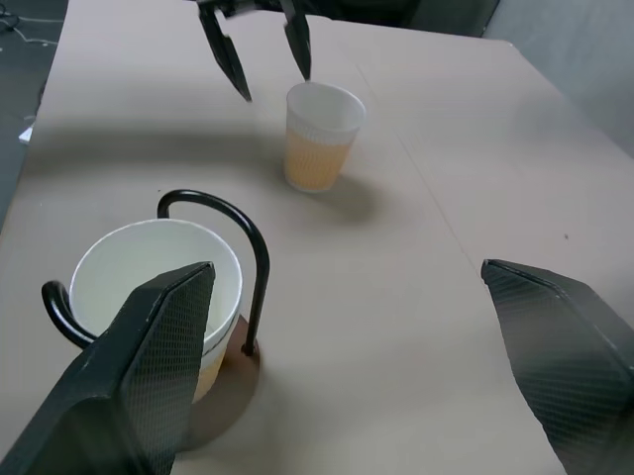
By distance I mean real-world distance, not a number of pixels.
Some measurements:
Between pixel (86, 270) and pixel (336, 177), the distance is 288 millimeters.
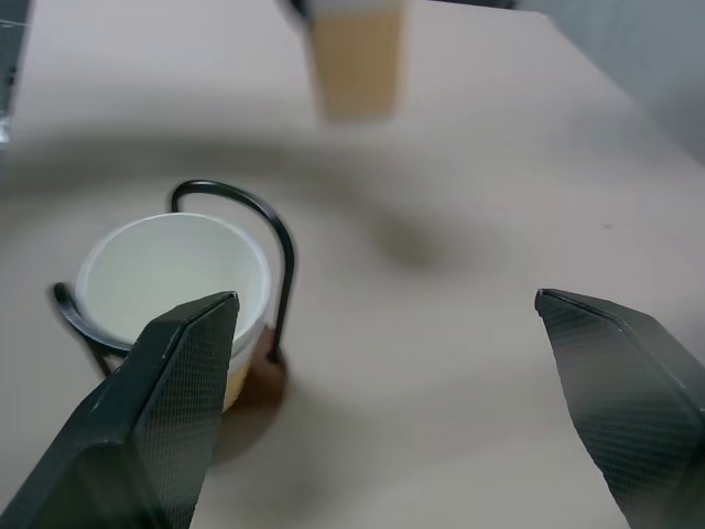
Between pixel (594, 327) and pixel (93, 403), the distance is 85 millimeters.
